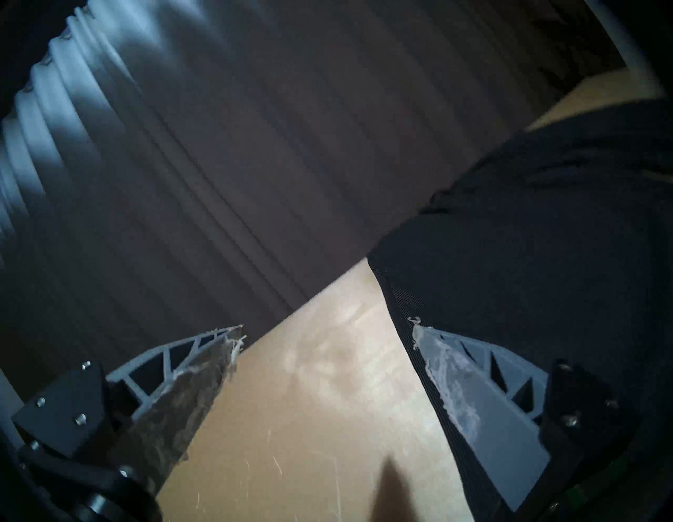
the point at (414, 70) depth value - 39 inches.
Distance (the point at (445, 161), the point at (414, 70)) - 16 inches.
spatial distance the point at (346, 460) to the point at (552, 131) - 20 inches.
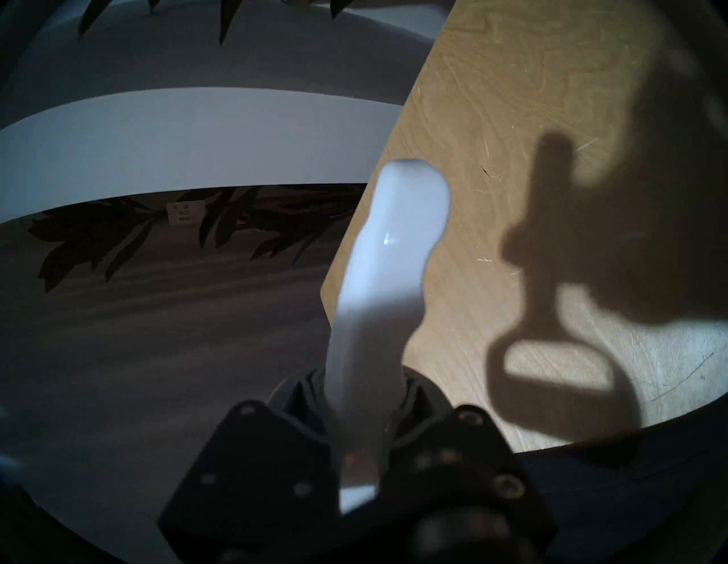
the point at (181, 176) depth value - 19 inches.
Distance (the point at (577, 349), the point at (576, 200)) - 3 inches.
spatial distance the point at (566, 272) to the point at (478, 118) - 5 inches.
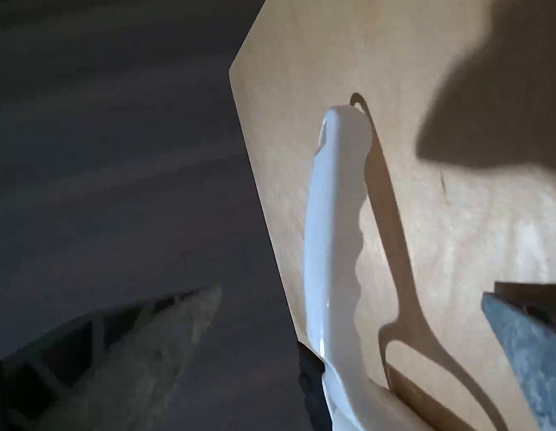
the point at (97, 226) depth value - 42 inches.
Distance (the point at (28, 175), the point at (9, 90)) - 8 inches.
spatial distance the point at (358, 196) to the point at (97, 226) - 40 inches.
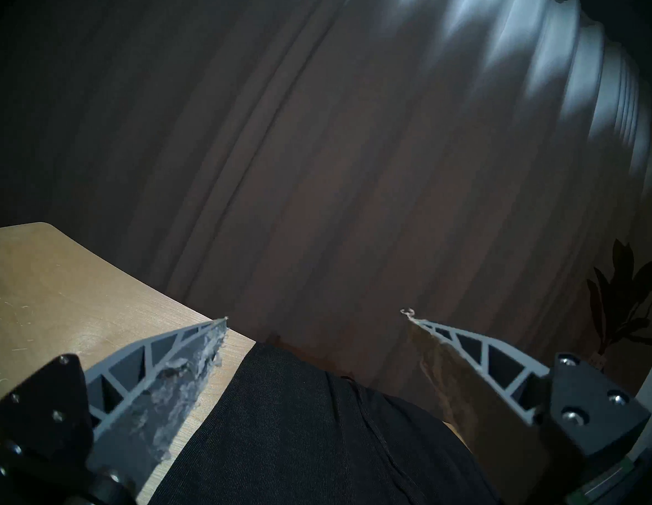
the point at (482, 163) depth value - 41 inches.
Distance (the point at (397, 126), the point at (255, 239)) - 28 inches.
spatial distance the point at (385, 448) to the point at (482, 163) - 43 inches.
